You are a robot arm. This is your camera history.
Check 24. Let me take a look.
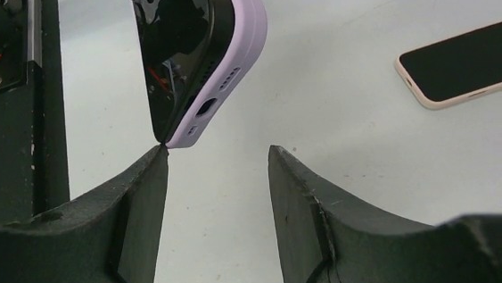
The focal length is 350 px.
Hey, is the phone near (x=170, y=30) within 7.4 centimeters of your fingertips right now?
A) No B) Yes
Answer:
B
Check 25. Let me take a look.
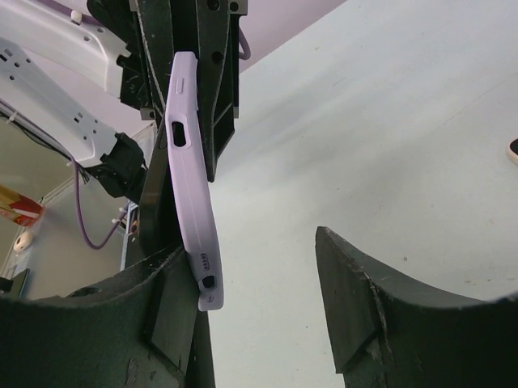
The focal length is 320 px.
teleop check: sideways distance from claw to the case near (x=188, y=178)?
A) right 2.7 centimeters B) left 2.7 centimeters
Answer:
B
